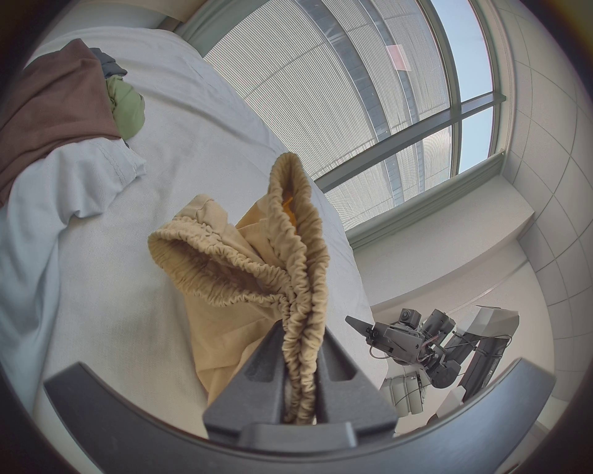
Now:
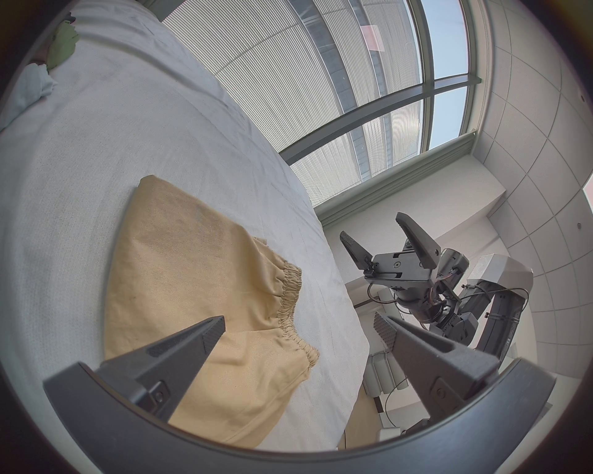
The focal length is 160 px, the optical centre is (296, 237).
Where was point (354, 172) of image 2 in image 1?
[387, 197]
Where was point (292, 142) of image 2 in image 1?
[327, 167]
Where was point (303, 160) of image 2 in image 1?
[339, 186]
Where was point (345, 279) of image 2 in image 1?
[371, 302]
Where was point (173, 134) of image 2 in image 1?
[249, 201]
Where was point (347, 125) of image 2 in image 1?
[382, 154]
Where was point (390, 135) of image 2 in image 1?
[422, 158]
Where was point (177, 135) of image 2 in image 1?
[252, 201]
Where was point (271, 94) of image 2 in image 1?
[310, 127]
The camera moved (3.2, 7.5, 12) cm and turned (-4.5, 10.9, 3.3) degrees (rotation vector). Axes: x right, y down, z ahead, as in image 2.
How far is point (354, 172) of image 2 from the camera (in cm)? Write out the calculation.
In image 1: (387, 197)
Lens distortion: too large to triangulate
Depth ≈ 155.5 cm
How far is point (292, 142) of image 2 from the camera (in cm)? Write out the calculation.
In image 1: (327, 167)
Lens distortion: too large to triangulate
Depth ≈ 121.0 cm
